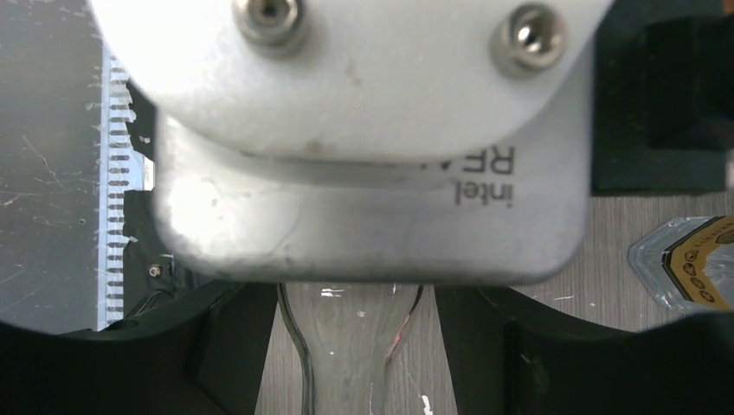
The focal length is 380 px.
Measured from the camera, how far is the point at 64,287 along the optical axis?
1.049ft

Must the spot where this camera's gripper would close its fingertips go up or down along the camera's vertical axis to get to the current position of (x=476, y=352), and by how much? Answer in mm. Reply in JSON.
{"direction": "down", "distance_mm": 19}

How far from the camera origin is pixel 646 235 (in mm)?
314

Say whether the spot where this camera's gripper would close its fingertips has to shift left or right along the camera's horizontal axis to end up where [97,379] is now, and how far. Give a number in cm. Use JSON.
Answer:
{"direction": "left", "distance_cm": 3.4}

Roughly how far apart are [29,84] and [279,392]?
344mm

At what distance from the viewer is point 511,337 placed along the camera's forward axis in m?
0.073

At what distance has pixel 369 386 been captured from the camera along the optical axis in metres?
0.311

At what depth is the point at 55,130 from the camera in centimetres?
32.2

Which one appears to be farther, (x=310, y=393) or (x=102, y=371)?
(x=310, y=393)

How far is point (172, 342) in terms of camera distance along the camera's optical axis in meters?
0.067

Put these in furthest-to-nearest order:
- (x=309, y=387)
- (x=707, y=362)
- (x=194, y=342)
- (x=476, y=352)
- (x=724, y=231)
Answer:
(x=309, y=387)
(x=724, y=231)
(x=476, y=352)
(x=194, y=342)
(x=707, y=362)

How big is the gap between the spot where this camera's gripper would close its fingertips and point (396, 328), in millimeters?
186

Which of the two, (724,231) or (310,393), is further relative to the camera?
(310,393)

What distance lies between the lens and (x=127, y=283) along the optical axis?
318 mm

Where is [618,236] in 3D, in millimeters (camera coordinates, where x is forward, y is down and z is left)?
(315, 21, -217)

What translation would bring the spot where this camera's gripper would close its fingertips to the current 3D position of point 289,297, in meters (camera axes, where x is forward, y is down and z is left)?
(0.165, 0.054, 0.058)

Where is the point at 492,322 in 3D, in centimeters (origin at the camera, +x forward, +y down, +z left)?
(8.4, 2.5, -3.0)

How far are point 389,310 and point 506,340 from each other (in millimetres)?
245

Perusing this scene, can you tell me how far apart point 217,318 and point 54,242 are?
33.0cm

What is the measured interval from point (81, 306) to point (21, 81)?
20.3 cm

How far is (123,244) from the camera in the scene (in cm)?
31.9

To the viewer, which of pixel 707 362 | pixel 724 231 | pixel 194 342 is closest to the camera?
pixel 707 362

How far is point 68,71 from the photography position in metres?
0.323

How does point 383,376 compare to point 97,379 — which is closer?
point 97,379

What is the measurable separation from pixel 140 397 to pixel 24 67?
40.0 centimetres

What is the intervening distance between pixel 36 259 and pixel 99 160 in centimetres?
10.2

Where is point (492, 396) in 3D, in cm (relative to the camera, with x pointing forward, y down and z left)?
(8.4, 4.2, -2.9)
